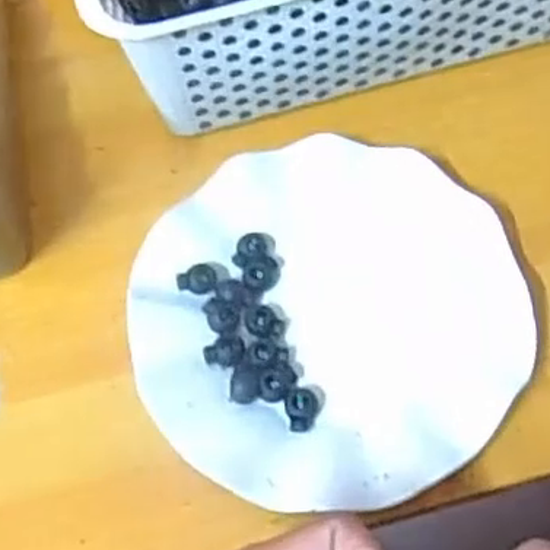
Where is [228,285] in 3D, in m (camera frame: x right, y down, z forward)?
(-0.023, 0.004, 0.457)

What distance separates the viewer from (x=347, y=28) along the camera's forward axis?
44.6cm

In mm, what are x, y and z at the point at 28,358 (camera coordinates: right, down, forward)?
(-123, 40, 469)

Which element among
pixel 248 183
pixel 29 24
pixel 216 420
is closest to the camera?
pixel 216 420

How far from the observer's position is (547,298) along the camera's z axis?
0.456 m

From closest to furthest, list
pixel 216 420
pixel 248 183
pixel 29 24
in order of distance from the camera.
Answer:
pixel 216 420 < pixel 248 183 < pixel 29 24

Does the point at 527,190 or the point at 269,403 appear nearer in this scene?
the point at 269,403

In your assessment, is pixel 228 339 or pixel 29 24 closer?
pixel 228 339

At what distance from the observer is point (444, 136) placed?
51.0 cm

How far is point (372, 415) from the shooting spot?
433mm

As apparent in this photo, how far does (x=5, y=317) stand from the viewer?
481mm

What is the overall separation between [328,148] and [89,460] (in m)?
0.192

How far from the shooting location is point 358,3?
0.429 m

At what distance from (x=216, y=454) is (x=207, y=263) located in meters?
0.095

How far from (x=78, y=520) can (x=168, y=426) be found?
6.1 centimetres

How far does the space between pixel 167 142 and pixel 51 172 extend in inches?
2.63

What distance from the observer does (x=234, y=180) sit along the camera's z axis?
475mm

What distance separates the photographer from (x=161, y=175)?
517 millimetres

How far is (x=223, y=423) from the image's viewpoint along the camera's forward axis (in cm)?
43.1

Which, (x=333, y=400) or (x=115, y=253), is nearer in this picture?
(x=333, y=400)

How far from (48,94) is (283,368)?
0.740 feet

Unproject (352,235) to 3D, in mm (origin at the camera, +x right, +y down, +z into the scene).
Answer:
(40, -21, 467)

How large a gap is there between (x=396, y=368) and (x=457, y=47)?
0.593 ft
